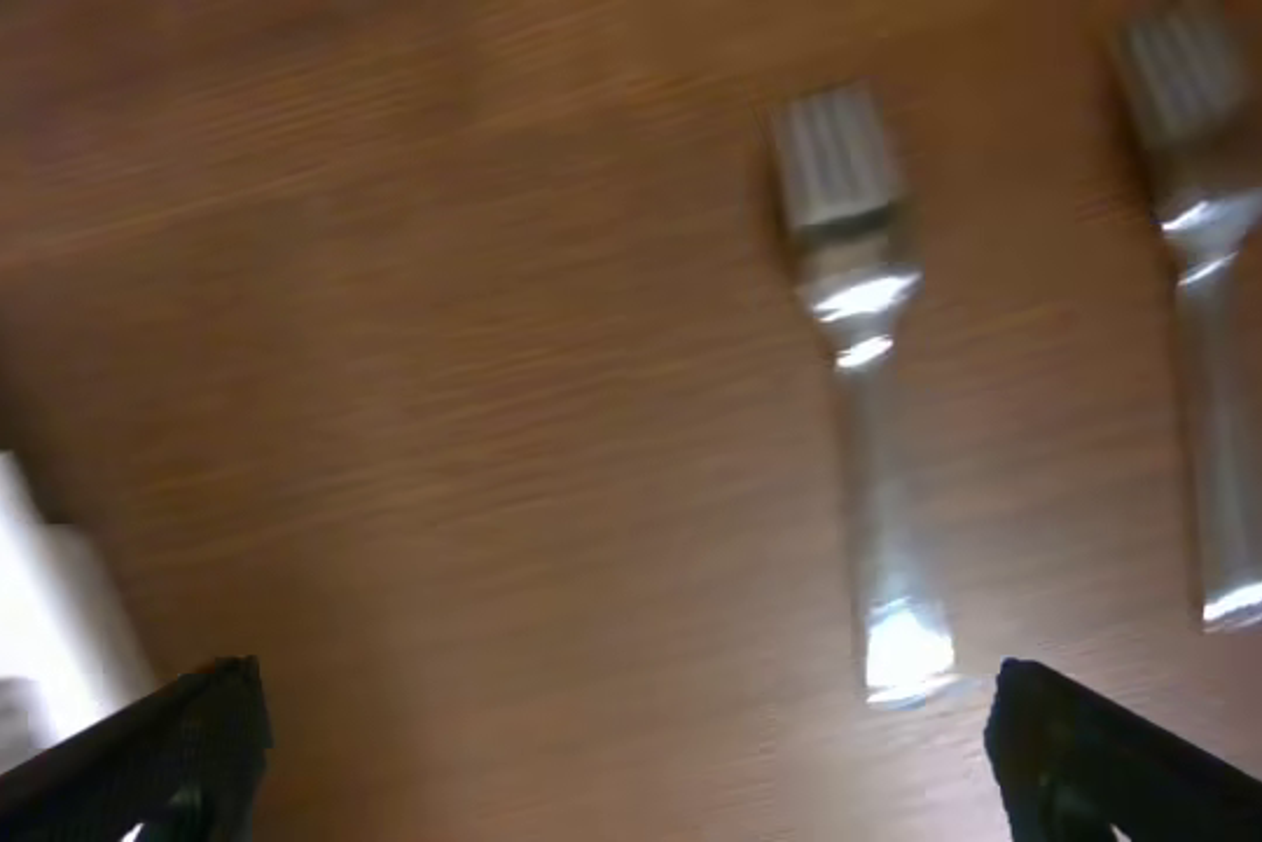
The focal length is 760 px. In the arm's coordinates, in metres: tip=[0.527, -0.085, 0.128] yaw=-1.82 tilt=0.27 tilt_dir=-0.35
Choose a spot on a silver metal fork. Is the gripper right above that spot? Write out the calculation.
Silver metal fork: at (842, 183)
Spot straight below the gripper: (609, 464)
Offset right in the image ≈ 0.065 m
Offset up in the image ≈ 0.082 m
Image right, in the arm's axes = (cos(yaw), sin(yaw)) = (cos(-1.82), sin(-1.82)) = (-0.247, -0.969)
Image up, in the arm's axes = (-sin(yaw), cos(yaw)) = (0.969, -0.247)
Move = offset right × image right + offset up × image up = 0.065 × (-0.247, -0.969) + 0.082 × (0.969, -0.247) = (0.063, -0.083) m
New position = tip + move = (0.527, -0.085) + (0.063, -0.083) = (0.590, -0.168) m
Distance to move = √(0.063² + (-0.083)²) = 0.104 m
Lined up (within 0.02 m)? 0.104 ≥ 0.02, so no
